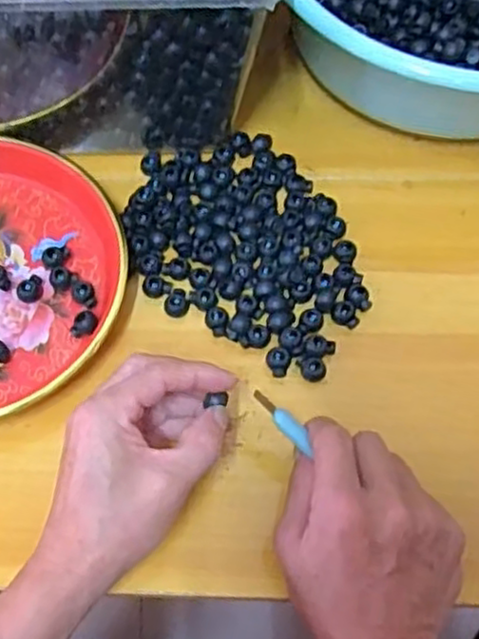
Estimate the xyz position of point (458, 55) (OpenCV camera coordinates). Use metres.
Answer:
(0.138, -0.169, 0.504)

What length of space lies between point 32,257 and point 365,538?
285 millimetres

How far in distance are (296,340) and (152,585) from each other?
0.177 metres

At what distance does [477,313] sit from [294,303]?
0.118 meters

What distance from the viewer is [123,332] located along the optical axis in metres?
0.459

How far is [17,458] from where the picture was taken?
1.359 feet

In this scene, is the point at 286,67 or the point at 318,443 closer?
the point at 318,443

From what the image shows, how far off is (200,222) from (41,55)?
14.6 centimetres

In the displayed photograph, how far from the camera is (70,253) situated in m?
0.478

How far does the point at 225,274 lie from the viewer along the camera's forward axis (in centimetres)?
47.5

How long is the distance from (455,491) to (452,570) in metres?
0.069

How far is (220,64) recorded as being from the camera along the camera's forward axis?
1.493 feet

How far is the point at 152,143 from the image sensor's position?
520 mm

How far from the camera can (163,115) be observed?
49.5 cm

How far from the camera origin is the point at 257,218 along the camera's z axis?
1.635 ft

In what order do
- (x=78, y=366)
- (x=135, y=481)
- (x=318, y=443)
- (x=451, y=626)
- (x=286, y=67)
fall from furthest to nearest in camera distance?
1. (x=451, y=626)
2. (x=286, y=67)
3. (x=78, y=366)
4. (x=318, y=443)
5. (x=135, y=481)

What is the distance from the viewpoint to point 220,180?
51.1 centimetres

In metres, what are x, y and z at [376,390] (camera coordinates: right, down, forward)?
(0.085, 0.047, 0.461)

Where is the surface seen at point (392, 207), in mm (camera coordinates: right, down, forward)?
(102, -75, 520)

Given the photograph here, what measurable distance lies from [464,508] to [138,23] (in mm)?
342

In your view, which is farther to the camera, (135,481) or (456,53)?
(456,53)

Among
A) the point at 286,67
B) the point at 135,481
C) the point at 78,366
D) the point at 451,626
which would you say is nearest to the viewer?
the point at 135,481

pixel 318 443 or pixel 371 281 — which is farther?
pixel 371 281
